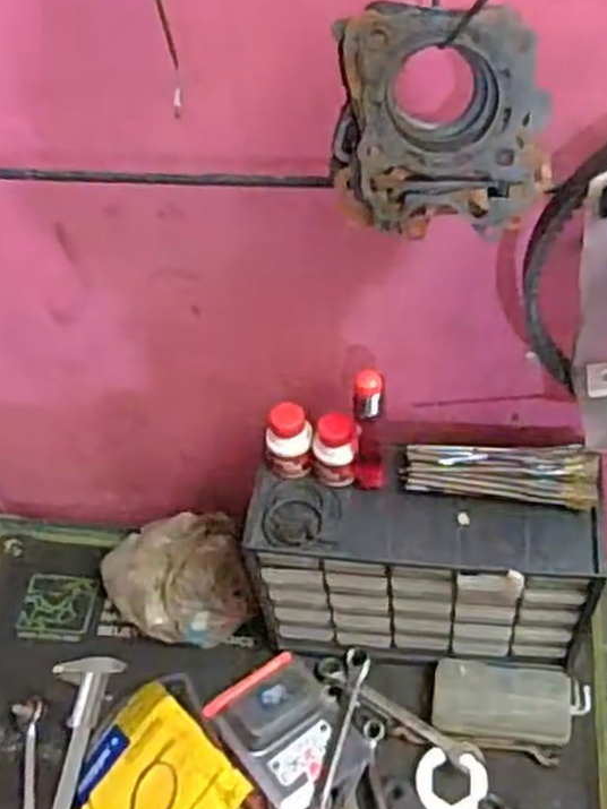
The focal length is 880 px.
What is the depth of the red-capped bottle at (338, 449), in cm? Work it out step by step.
Edges: (339, 412), (331, 486)
Physical span ≈ 6.3 cm
Apparent span = √((339 - 331)² + (486 - 412)²) = 74 px
Depth = focal length × physical span / apparent span = 880 × 6.3 / 74 = 74.9 cm
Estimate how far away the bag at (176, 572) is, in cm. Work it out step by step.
Edges: (100, 580), (247, 580)
Physical span ≈ 15.0 cm
Apparent span = 247 - 100 = 147 px
Depth = focal length × physical span / apparent span = 880 × 15.0 / 147 = 89.8 cm
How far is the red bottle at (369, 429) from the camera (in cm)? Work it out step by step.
Edges: (368, 367), (368, 490)
Physical span ≈ 10.0 cm
Apparent span = 490 - 367 = 123 px
Depth = focal length × physical span / apparent span = 880 × 10.0 / 123 = 71.5 cm
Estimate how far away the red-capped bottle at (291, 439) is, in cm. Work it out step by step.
Edges: (288, 401), (288, 478)
Physical span ≈ 6.5 cm
Apparent span = 478 - 401 = 77 px
Depth = focal length × physical span / apparent span = 880 × 6.5 / 77 = 74.3 cm
